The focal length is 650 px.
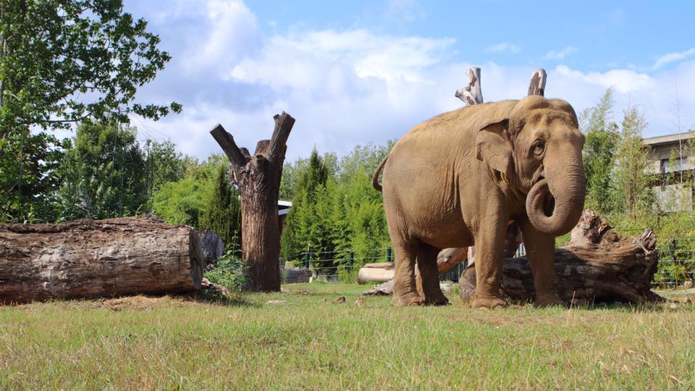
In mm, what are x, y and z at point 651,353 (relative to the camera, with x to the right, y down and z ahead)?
(1978, 1028, 4207)

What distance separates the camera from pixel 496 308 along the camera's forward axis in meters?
8.33

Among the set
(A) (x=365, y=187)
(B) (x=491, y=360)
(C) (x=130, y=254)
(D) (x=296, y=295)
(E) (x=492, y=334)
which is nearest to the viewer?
(B) (x=491, y=360)

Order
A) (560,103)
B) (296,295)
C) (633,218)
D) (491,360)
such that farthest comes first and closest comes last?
(633,218), (296,295), (560,103), (491,360)

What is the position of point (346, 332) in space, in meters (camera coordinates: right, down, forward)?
(-0.01, 1.17, 5.53)

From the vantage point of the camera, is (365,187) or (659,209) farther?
(365,187)

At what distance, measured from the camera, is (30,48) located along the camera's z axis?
2016cm

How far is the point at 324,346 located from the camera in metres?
4.80

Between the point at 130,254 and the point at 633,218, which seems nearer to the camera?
the point at 130,254

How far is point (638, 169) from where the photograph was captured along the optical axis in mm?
19859

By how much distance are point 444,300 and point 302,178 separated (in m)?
21.8

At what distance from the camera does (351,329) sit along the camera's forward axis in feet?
18.5

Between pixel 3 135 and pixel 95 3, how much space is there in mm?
5473

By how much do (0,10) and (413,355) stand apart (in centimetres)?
2140

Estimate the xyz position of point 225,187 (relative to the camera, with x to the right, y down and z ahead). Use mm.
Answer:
(-5263, -328, 27938)

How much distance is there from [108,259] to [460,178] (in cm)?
530

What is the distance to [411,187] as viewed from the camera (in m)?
10.0

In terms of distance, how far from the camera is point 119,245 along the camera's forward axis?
31.9 ft

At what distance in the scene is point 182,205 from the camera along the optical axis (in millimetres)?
35406

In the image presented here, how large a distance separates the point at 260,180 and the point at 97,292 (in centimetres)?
583

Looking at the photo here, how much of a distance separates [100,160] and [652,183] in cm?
2679

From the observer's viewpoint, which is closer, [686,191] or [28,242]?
[28,242]

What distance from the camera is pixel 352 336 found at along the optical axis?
210 inches
